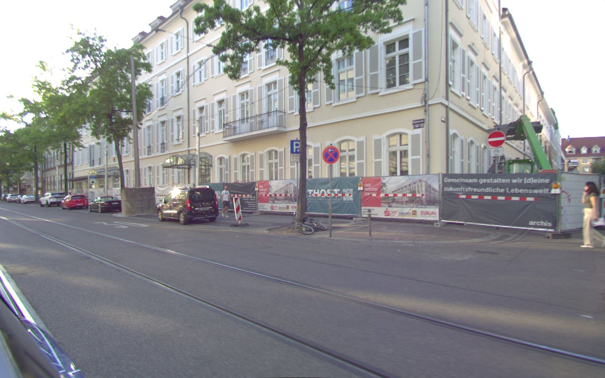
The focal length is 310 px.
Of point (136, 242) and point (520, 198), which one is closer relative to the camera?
point (136, 242)

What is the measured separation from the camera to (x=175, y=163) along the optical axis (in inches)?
1079

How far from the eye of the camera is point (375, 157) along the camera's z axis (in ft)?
47.4

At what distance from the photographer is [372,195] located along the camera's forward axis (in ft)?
45.8

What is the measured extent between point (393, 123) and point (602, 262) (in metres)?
8.93

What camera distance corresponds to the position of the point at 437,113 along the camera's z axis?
41.4 feet

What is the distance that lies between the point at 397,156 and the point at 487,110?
29.4 ft

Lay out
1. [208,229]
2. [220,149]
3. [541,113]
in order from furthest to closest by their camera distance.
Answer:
[541,113], [220,149], [208,229]

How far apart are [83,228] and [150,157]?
18455mm

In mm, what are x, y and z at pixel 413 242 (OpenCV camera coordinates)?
(3233, 1479, 8813)

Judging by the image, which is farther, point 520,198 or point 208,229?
point 208,229

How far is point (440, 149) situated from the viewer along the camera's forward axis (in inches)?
496

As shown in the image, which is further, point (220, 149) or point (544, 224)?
point (220, 149)

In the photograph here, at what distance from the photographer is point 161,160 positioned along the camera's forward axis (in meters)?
29.1

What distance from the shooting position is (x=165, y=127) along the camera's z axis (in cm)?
2845

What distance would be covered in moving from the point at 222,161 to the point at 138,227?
9941mm

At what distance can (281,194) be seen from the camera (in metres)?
17.3

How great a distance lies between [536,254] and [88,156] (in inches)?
1940

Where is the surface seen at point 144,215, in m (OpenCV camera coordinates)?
(-10.49, 1.84, 21.54)

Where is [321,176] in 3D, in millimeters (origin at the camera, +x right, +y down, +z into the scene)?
(1270, -565, 16567)

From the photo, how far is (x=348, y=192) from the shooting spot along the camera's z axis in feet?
48.5

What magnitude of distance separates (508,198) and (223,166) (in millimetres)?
17522

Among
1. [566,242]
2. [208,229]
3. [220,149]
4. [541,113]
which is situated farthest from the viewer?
[541,113]
